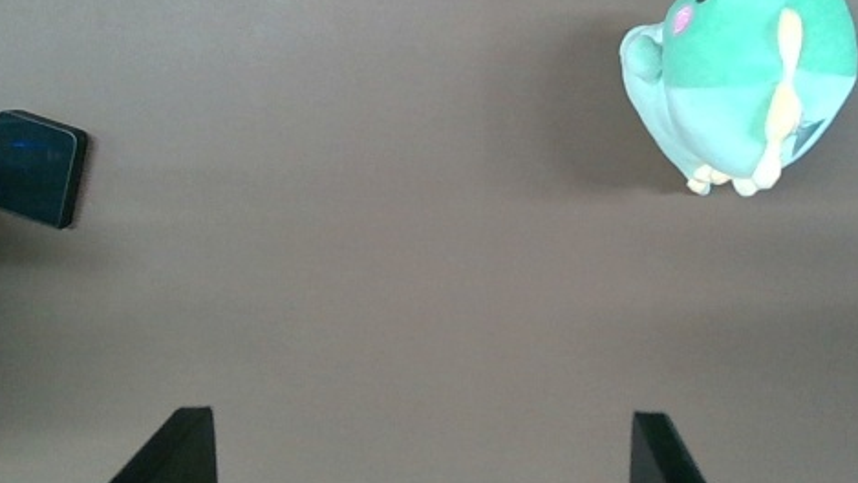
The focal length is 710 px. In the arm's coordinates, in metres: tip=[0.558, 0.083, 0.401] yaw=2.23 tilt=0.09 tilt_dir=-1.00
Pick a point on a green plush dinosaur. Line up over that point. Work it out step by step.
Green plush dinosaur: at (743, 74)
Going straight down, the gripper lands at: (502, 190)
Error right in the image ≈ 0.135 m
Error up in the image ≈ 0.085 m
Image right, in the arm's axes = (cos(yaw), sin(yaw)) = (cos(2.23), sin(2.23)) = (-0.612, 0.790)
Image up, in the arm's axes = (-sin(yaw), cos(yaw)) = (-0.790, -0.612)
Move = error right × image right + error up × image up = 0.135 × (-0.612, 0.790) + 0.085 × (-0.790, -0.612) = (-0.150, 0.055) m
New position = tip + move = (0.558, 0.083) + (-0.150, 0.055) = (0.408, 0.138) m
Distance to move = √((-0.150)² + 0.055²) = 0.160 m
Lined up before the move (within 0.02 m)? 0.160 ≥ 0.02, so no
